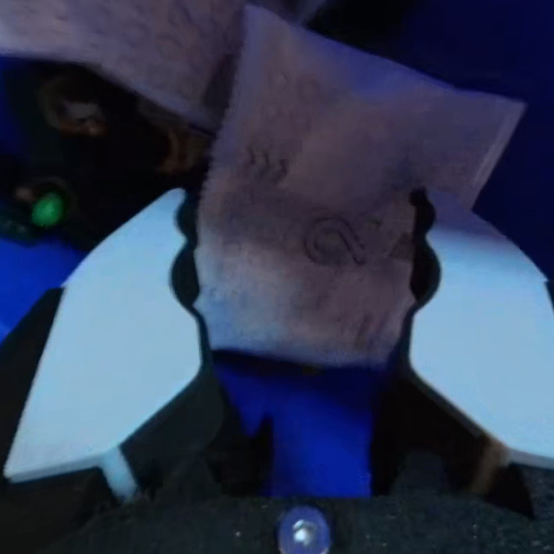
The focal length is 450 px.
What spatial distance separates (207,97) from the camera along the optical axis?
133mm

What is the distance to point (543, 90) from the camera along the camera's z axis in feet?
0.42

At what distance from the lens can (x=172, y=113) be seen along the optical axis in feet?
0.47

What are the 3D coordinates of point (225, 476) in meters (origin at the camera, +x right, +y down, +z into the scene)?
(-0.016, 0.063, 0.157)

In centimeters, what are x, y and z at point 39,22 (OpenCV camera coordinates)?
(-5.8, -6.3, 10.7)

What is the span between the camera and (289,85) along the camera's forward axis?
116mm

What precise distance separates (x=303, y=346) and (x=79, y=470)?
10.3 centimetres

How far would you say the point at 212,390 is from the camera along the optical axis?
7.6cm

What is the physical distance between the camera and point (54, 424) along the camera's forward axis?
7.1 cm

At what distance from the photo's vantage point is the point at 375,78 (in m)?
0.12

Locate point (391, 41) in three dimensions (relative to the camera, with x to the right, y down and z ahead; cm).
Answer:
(3.5, -7.2, 12.7)

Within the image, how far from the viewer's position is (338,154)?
0.413 feet

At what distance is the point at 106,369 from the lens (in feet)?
0.26
